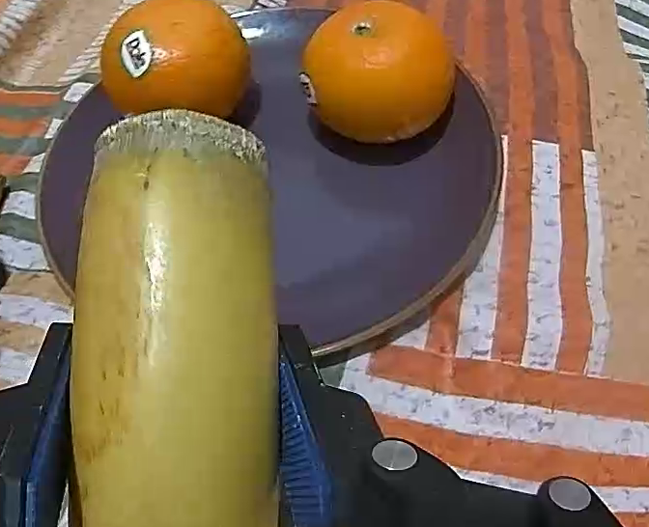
How much distance separates the camera from the spot at pixel x=129, y=342?
3.7 inches.

Depth estimate for the spot at pixel x=326, y=187, please.
9.5 inches.

What's the depth of the spot at pixel x=256, y=176 in this frame?
4.7 inches.

Let me know the depth of the spot at pixel x=640, y=24.
12.4 inches.

